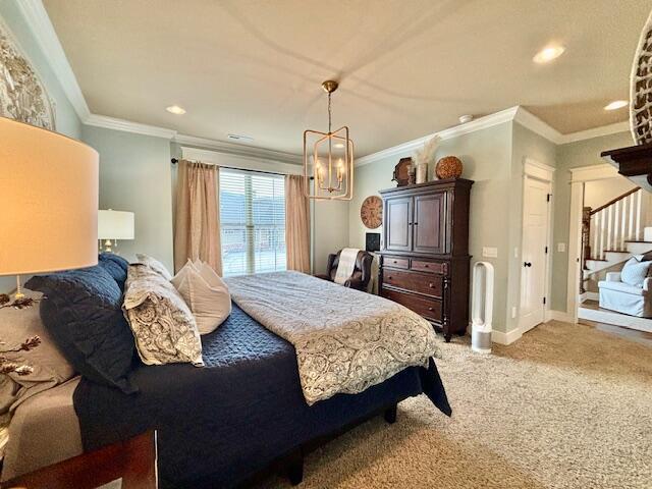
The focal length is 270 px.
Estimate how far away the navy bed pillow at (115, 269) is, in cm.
187.2
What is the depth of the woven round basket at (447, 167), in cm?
330.7
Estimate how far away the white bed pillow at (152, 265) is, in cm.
225.5
